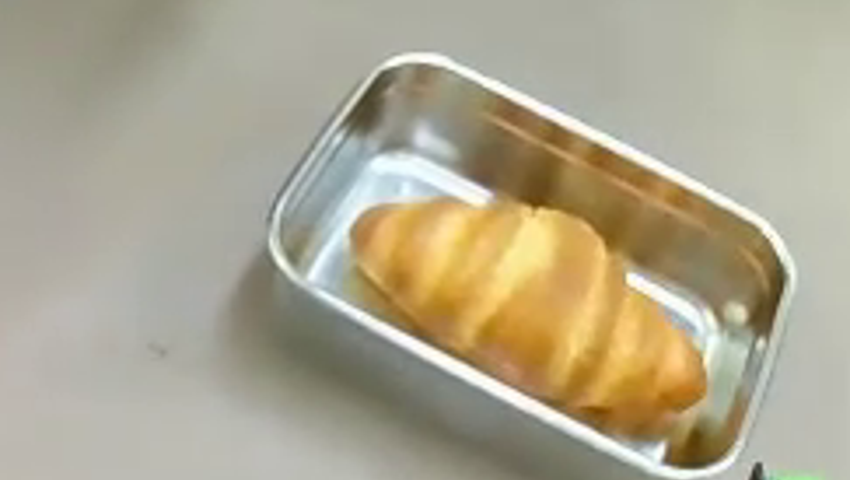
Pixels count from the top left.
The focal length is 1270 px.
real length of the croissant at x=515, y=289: 143 mm
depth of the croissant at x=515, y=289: 456 mm
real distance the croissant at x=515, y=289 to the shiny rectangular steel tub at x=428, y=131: 83 mm
